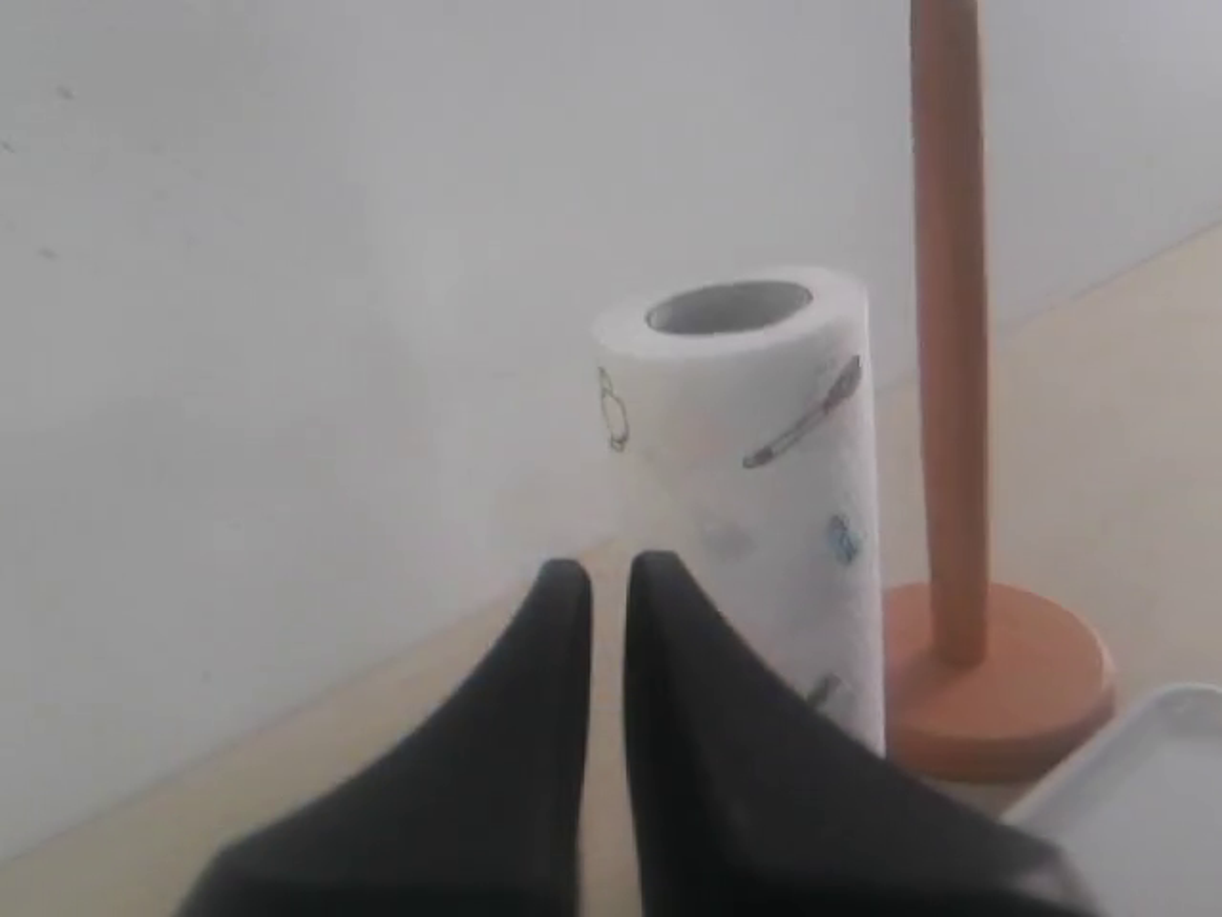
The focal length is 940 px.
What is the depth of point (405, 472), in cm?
53.6
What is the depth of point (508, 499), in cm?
58.4
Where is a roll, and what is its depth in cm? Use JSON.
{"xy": [764, 438], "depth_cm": 23.9}
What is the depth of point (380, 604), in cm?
54.8
